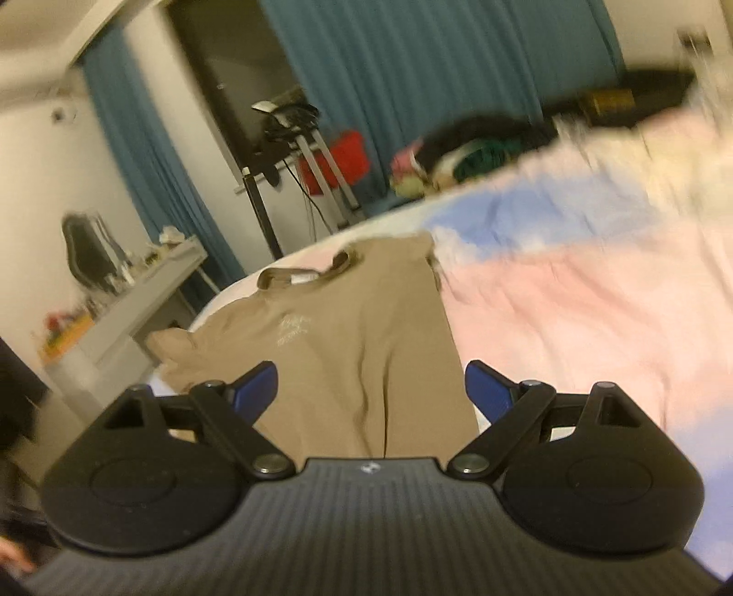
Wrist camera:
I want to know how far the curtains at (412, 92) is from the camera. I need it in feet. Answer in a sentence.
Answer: It's roughly 4.8 feet from the lens.
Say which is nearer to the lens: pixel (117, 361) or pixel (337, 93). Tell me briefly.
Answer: Should be pixel (117, 361).
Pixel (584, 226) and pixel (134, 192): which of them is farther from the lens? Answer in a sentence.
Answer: That's pixel (134, 192).
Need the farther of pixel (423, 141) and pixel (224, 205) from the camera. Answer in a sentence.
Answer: The farther one is pixel (224, 205).
